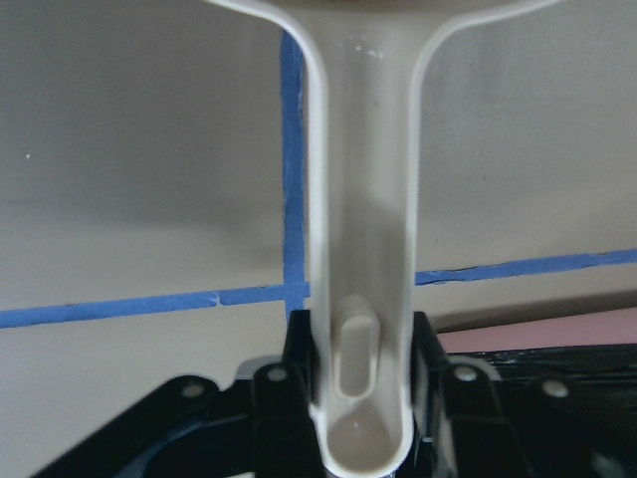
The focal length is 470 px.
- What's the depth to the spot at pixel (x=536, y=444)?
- ~103 millimetres
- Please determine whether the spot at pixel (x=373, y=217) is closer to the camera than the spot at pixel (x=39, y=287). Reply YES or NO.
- YES
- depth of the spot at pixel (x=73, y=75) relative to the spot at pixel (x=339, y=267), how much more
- ~27 millimetres
